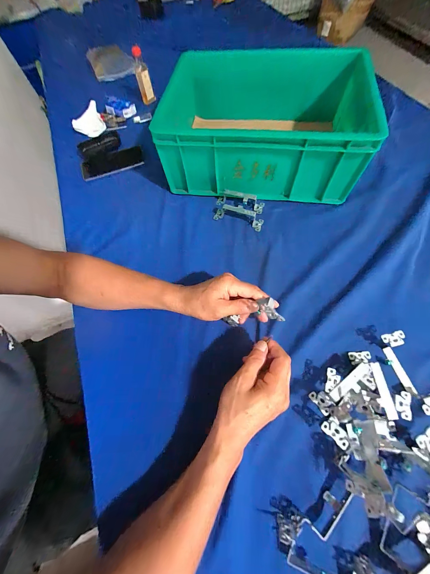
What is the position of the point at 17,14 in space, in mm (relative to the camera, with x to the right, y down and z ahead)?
(-922, -1270, 1018)

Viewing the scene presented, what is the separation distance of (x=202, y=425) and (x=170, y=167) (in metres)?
0.480

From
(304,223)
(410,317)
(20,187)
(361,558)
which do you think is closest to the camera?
(361,558)

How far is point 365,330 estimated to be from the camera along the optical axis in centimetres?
36.0

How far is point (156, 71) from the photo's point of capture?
3.813ft

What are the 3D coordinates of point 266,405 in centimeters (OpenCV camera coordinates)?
(6.1, 13.8, 25.5)

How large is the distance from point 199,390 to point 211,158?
41.6 cm

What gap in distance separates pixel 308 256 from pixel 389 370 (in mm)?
227

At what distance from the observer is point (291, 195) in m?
0.467

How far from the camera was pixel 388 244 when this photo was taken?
0.419m

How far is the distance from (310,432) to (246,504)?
12.2 centimetres

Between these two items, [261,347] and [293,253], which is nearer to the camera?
[261,347]

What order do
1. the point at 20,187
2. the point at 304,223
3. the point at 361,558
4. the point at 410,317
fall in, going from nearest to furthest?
the point at 361,558 → the point at 410,317 → the point at 304,223 → the point at 20,187

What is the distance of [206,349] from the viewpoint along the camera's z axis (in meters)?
0.376

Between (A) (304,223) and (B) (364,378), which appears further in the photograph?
(A) (304,223)

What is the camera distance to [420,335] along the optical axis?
35.2 centimetres

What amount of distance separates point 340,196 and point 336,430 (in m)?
0.426

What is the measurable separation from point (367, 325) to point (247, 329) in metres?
0.199

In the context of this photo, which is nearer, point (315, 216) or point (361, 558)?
point (361, 558)

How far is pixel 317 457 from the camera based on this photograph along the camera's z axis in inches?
11.46

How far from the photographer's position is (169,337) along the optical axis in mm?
387

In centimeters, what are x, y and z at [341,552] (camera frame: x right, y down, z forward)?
(14.8, 31.1, 25.5)

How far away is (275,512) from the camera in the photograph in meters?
0.273
